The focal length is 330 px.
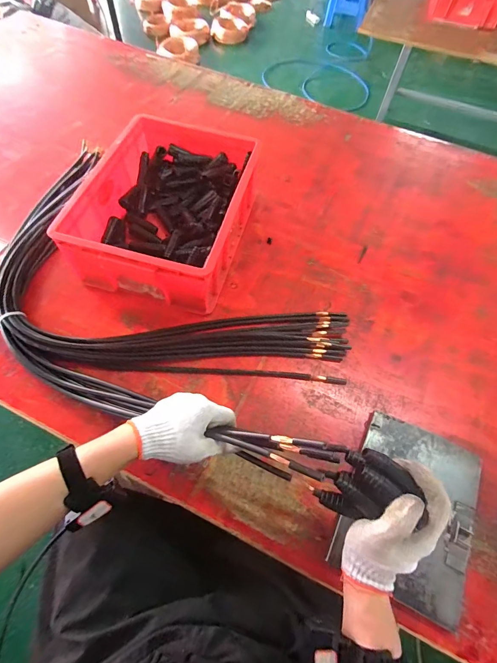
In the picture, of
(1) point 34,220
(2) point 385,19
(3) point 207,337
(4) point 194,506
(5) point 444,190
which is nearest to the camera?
(4) point 194,506

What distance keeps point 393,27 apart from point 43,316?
1.707 meters

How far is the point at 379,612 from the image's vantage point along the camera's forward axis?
36.8 cm

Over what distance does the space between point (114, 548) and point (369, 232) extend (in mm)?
833

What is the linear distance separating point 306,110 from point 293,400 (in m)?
0.945

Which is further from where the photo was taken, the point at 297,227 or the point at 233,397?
the point at 297,227

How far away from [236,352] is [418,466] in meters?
0.368

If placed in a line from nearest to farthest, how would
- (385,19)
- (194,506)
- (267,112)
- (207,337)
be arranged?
(194,506)
(207,337)
(267,112)
(385,19)

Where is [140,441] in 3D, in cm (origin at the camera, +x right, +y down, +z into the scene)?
(-13.2, 13.4, 40.8)

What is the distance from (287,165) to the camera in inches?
35.81

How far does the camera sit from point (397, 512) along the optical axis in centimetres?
34.4

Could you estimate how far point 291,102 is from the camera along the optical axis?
1083 mm

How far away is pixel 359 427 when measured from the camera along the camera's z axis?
0.603m

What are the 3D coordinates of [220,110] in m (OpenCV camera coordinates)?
(-0.085, -0.678, 1.031)

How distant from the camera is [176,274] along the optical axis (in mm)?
589

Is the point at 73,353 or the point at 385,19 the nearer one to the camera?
the point at 73,353

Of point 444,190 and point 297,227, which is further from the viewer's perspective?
point 444,190

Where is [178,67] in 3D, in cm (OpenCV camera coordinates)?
(-23.8, -89.7, 114.1)

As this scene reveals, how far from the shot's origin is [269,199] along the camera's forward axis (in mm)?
855

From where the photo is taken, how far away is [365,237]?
0.804 meters

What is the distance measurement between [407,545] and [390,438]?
24.8cm

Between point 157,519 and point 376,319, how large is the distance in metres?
0.582

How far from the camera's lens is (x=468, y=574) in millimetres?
510
